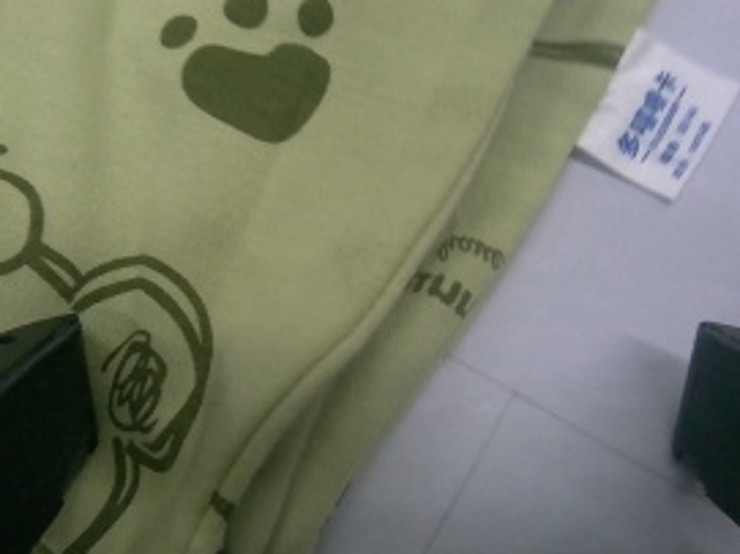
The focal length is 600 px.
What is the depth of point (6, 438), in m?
0.063
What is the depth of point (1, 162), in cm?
9.0
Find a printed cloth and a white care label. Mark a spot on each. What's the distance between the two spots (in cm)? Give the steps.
Printed cloth: pixel (200, 189), depth: about 9.2 cm
White care label: pixel (659, 113), depth: about 10.8 cm
Difference across the image: about 8.2 cm
Depth difference = 10.8 - 9.2 = 1.6 cm
Total distance = sqrt(difference across the image^2 + depth difference^2) = sqrt(8.2^2 + 1.6^2) = 8.4 cm
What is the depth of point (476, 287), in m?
0.100
